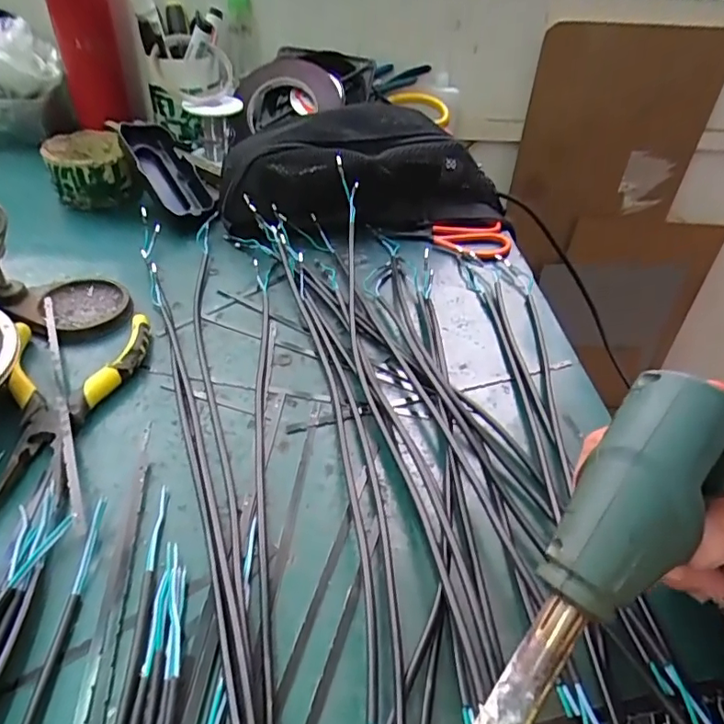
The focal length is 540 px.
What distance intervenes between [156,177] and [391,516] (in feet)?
1.338

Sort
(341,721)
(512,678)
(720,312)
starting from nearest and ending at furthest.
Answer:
(512,678) → (341,721) → (720,312)

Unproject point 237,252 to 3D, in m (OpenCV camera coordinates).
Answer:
(-0.110, -0.097, 0.476)

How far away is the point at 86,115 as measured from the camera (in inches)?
23.74

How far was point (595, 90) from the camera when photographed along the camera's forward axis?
1.999ft

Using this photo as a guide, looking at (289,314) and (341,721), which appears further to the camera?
(289,314)

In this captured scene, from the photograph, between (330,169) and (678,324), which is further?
(678,324)

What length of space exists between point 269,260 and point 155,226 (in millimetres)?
107

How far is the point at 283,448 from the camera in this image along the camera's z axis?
326 millimetres

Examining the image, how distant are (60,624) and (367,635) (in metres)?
0.138

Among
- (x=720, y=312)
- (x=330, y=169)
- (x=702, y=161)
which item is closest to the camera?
(x=330, y=169)

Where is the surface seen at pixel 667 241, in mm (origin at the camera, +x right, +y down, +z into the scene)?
(431, -170, 759)

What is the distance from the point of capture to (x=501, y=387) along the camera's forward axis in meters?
0.376

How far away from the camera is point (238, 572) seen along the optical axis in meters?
0.262

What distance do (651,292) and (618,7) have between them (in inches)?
17.95

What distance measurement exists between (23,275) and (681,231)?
79.2cm

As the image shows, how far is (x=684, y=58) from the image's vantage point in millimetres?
640

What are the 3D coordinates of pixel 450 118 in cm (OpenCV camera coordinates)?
(9.5, -26.0, 57.6)

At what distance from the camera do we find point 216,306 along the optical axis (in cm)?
42.0

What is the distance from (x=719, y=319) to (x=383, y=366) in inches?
31.04

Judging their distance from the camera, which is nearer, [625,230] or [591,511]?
[591,511]

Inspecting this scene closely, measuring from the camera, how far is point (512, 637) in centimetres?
25.3

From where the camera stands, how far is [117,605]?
0.250m
